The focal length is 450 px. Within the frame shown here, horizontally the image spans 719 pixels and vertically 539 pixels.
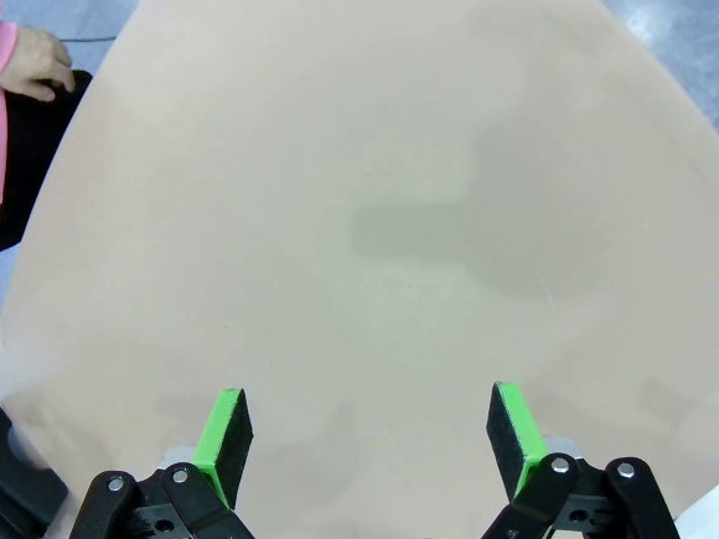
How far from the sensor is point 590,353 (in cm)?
25.6

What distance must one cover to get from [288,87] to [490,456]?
0.284 metres

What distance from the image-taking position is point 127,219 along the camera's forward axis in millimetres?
316

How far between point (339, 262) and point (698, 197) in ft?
0.765

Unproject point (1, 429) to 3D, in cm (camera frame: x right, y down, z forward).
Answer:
(-47.2, 21.1, 42.8)

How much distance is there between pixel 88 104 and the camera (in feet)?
0.993

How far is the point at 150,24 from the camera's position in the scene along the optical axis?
27.6 cm

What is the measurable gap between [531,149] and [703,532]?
1.511 feet

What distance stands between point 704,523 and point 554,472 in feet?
1.577

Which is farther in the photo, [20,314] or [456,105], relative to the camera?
[20,314]

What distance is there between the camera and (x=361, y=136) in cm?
26.0

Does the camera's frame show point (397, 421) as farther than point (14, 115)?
No

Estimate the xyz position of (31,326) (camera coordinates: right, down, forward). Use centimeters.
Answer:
(-34.6, 6.0, 38.1)

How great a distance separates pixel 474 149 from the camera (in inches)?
9.69

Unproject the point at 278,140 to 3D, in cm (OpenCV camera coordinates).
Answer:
(-5.2, -8.2, 27.3)

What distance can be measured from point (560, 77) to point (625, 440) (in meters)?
0.246

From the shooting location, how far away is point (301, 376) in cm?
30.8

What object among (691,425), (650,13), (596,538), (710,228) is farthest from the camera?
(650,13)

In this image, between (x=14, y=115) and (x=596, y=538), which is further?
(x=14, y=115)

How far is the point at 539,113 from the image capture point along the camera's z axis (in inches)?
9.12

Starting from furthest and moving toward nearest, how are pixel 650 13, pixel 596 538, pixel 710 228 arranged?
pixel 650 13, pixel 710 228, pixel 596 538

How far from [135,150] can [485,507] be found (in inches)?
14.91

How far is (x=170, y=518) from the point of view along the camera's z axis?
0.277 ft
